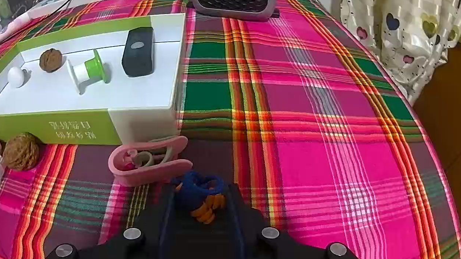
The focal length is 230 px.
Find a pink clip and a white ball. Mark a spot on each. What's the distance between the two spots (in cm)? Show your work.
Pink clip: pixel (122, 158), depth ≈ 13.0 cm
White ball: pixel (15, 76), depth ≈ 19.4 cm
Difference across the image ≈ 18.4 cm
Depth difference = 19.4 - 13.0 = 6.4 cm
Total distance = √(difference across the image² + depth difference²) = √(18.4² + 6.4²) = 19.5 cm
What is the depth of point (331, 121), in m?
0.162
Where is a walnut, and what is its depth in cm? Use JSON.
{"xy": [21, 151], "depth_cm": 12.5}
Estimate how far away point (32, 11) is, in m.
0.387
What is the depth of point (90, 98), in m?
0.185
